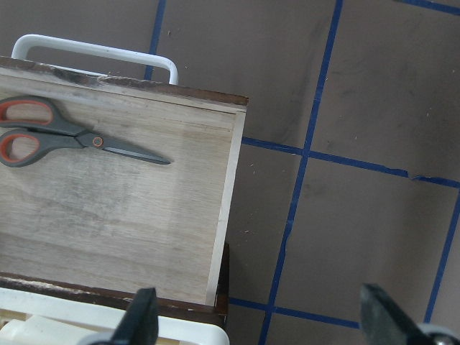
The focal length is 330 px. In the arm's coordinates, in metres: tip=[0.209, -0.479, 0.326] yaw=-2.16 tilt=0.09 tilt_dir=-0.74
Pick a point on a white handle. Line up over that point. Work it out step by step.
White handle: at (29, 41)
Going straight down, the gripper lands at: (239, 209)
Error right in the picture ~ -0.211 m
Error up in the picture ~ 0.195 m
Picture right, in the arm's axes = (cos(yaw), sin(yaw)) = (cos(-2.16), sin(-2.16)) = (-0.556, -0.831)
Picture up, in the arm's axes = (-sin(yaw), cos(yaw)) = (0.831, -0.556)
Move = error right * picture right + error up * picture up = -0.211 * (-0.556, -0.831) + 0.195 * (0.831, -0.556) = (0.279, 0.067) m
Goal = tip + move = (0.209, -0.479) + (0.279, 0.067) = (0.488, -0.412) m
Length of the move = sqrt(0.279**2 + 0.067**2) = 0.287 m
Lined up before moving (within 0.02 m)? 0.287 >= 0.02, so no
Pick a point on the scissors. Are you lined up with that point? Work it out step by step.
Scissors: at (53, 133)
Going straight down, the gripper lands at: (239, 209)
Error right in the picture ~ -0.201 m
Error up in the picture ~ 0.104 m
Picture right, in the arm's axes = (cos(yaw), sin(yaw)) = (cos(-2.16), sin(-2.16)) = (-0.556, -0.831)
Picture up, in the arm's axes = (-sin(yaw), cos(yaw)) = (0.831, -0.556)
Move = error right * picture right + error up * picture up = -0.201 * (-0.556, -0.831) + 0.104 * (0.831, -0.556) = (0.198, 0.109) m
Goal = tip + move = (0.209, -0.479) + (0.198, 0.109) = (0.407, -0.370) m
Length of the move = sqrt(0.198**2 + 0.109**2) = 0.226 m
Lined up (within 0.02 m)? 0.226 >= 0.02, so no
